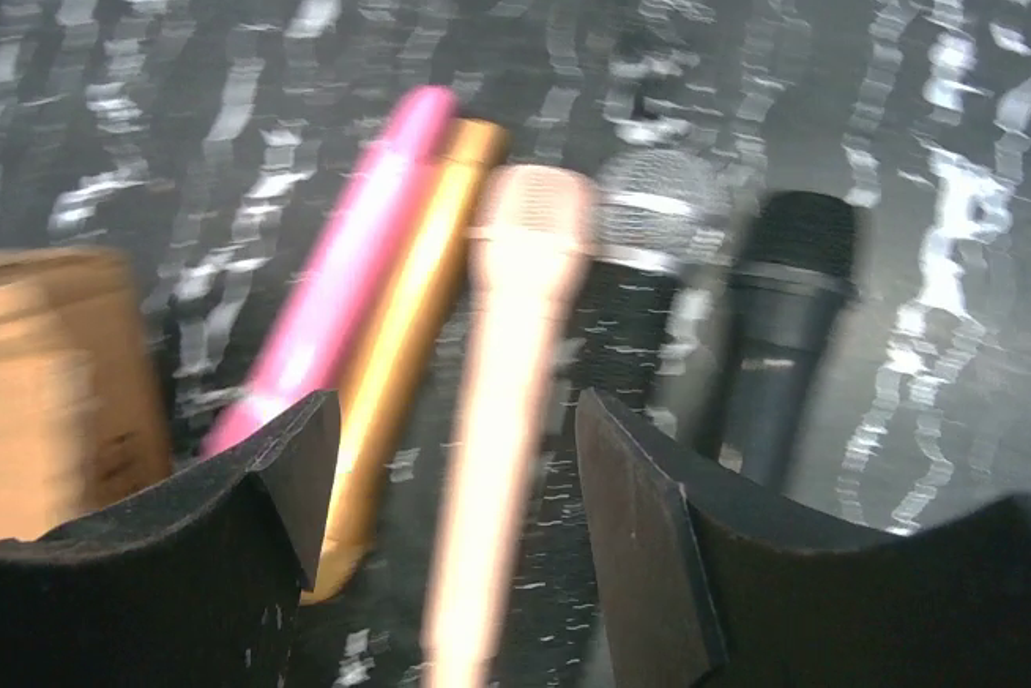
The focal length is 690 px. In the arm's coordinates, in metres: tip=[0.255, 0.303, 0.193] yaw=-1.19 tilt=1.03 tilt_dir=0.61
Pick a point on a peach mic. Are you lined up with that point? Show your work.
Peach mic: pixel (532, 246)
Where the gripper would land, going straight down: (579, 395)
Offset right in the image: about -0.011 m
Offset up in the image: about 0.061 m
Image right, in the arm's axes = (cos(yaw), sin(yaw)) = (cos(-1.19), sin(-1.19)) = (0.372, -0.928)
Image up, in the arm's axes = (-sin(yaw), cos(yaw)) = (0.928, 0.372)
Move = offset right * image right + offset up * image up = -0.011 * (0.372, -0.928) + 0.061 * (0.928, 0.372) = (0.053, 0.033) m
Goal = tip + move = (0.255, 0.303) + (0.053, 0.033) = (0.308, 0.336) m
Distance to move = sqrt(0.053^2 + 0.033^2) = 0.062 m
Lined up (within 0.02 m)? 0.062 >= 0.02, so no
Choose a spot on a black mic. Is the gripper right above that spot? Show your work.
Black mic: pixel (792, 286)
Where the gripper would land, going straight down: (579, 395)
Offset right in the image: about 0.087 m
Offset up in the image: about 0.039 m
Image right, in the arm's axes = (cos(yaw), sin(yaw)) = (cos(-1.19), sin(-1.19)) = (0.372, -0.928)
Image up, in the arm's axes = (-sin(yaw), cos(yaw)) = (0.928, 0.372)
Move = offset right * image right + offset up * image up = 0.087 * (0.372, -0.928) + 0.039 * (0.928, 0.372) = (0.069, -0.066) m
Goal = tip + move = (0.255, 0.303) + (0.069, -0.066) = (0.324, 0.237) m
Distance to move = sqrt(0.069^2 + (-0.066)^2) = 0.095 m
Lined up (within 0.02 m)? 0.095 >= 0.02, so no
